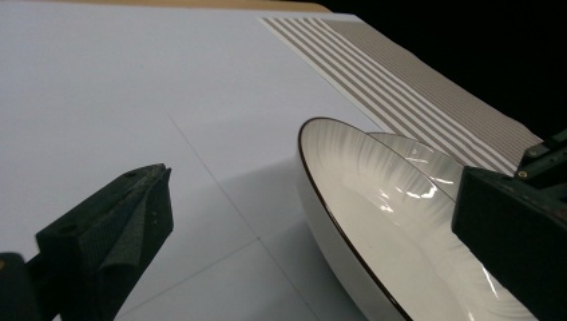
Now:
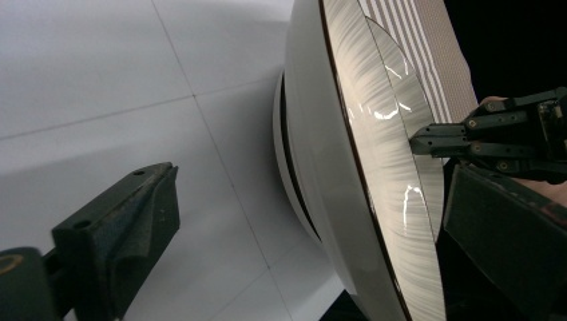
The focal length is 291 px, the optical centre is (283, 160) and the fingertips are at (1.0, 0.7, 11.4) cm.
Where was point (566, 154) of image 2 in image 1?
out of view
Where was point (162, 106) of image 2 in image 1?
[237, 253]
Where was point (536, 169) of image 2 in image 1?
out of view
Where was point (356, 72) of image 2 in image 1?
[384, 173]
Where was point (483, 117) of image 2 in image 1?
[531, 164]
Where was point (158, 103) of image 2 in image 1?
[234, 252]
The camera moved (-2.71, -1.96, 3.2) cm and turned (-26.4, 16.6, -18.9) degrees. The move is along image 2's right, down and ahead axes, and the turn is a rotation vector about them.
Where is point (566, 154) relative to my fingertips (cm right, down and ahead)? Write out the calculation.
In image 1: out of view, so can't triangulate
Depth by eye: about 20.9 cm
Right of the camera: about 20.5 cm
Down from the camera: about -0.5 cm
Offset = (right, down, depth) - fingertips = (20.5, -0.5, 20.9) - (1.0, 0.7, 11.4) = (19.5, -1.2, 9.5) cm
Between the fingers? no
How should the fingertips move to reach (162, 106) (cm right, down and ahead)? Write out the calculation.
In image 1: (237, 253)
Lens distortion: small
With the camera's turn undone = (237, 253) rotated by (26.4, -16.6, 18.9) degrees = (138, 83)
Shift in x = 138 - 162 = -24 px
Pixels from centre = 138 - 283 = -145 px
Depth = (focal length * move right - pixels from centre * move ahead) / shift = (291 * (-2.71) - (-145) * 3.2) / (-24) = (-788.61 - (-464)) / (-24) = -324.61 / (-24) = 13.5 cm
Right of the camera = (x - centre x) * depth / focal length = (162 - 283) * 13.5 / 291 = -5.6 cm
Down from the camera = (y - centre y) * depth / focal length = (106 - 160) * 13.5 / 291 = -2.5 cm
Offset = (right, down, depth) - fingertips = (-5.6, -2.5, 13.5) - (1.0, 0.7, 11.4) = (-6.6, -3.2, 2.1) cm
Between the fingers? no
